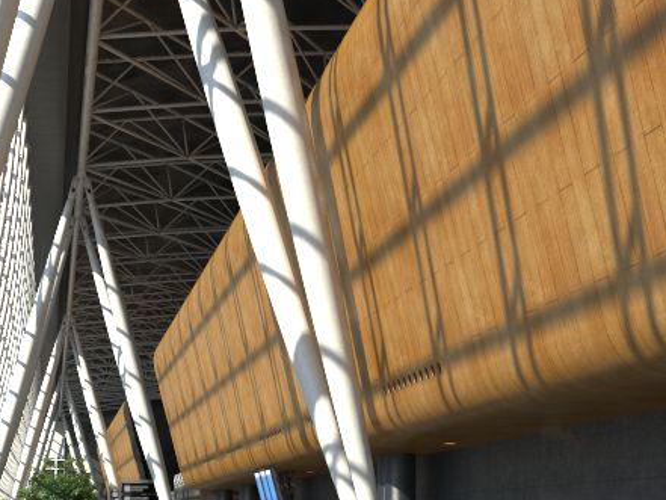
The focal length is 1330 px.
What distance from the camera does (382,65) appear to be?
52.3ft

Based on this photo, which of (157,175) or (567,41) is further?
(157,175)

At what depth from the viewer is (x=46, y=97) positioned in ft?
132

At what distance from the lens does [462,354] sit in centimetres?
1509

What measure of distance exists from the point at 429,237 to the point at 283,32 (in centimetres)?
465

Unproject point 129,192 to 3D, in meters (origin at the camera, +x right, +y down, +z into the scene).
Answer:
(-9.06, -2.43, 61.60)

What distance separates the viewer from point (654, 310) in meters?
10.4

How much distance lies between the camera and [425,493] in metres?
23.2

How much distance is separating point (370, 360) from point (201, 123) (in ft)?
118

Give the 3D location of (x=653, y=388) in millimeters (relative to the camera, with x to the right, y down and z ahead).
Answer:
(2951, 1254, 12154)

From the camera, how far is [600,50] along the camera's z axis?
10643mm

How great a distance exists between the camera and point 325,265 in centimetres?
1895

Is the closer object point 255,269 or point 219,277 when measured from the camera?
point 255,269

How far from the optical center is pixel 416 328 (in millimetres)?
16628

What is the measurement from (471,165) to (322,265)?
551 centimetres

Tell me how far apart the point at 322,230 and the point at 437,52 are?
5252 millimetres

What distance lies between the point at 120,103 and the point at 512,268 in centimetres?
3850

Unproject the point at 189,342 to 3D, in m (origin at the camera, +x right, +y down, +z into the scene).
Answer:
(-3.97, 2.55, 37.30)

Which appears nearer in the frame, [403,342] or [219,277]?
[403,342]

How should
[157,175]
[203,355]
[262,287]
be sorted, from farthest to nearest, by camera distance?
[157,175] → [203,355] → [262,287]

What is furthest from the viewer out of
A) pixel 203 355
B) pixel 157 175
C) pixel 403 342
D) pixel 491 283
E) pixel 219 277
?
pixel 157 175

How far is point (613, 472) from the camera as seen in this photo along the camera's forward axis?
15.3 m

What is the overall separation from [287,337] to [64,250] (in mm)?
35795
